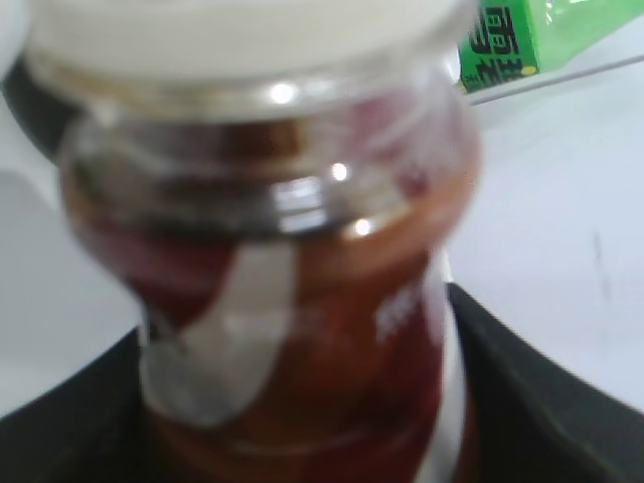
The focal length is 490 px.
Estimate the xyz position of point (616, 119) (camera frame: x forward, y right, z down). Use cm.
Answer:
(32.3, 18.9, -6.7)

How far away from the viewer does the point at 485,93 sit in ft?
1.232

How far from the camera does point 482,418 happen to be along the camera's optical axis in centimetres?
8.9

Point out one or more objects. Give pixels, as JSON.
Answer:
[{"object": "bottle", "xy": [291, 291]}]

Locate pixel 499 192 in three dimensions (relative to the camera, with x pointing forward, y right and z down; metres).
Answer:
(0.344, 0.122, -0.021)

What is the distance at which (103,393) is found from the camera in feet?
0.251

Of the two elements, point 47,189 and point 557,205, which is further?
point 557,205

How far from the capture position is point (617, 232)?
29.9cm

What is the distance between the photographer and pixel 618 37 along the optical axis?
34.2 cm

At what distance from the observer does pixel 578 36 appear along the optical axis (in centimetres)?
27.7

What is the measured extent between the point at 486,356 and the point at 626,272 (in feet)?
0.822

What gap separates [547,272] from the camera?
31.1cm

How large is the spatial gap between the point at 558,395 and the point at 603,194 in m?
0.277

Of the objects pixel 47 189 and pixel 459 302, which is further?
pixel 47 189

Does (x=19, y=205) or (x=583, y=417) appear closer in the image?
(x=583, y=417)

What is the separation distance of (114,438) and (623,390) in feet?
0.926

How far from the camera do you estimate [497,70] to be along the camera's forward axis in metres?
0.287

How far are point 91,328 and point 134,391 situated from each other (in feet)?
0.365
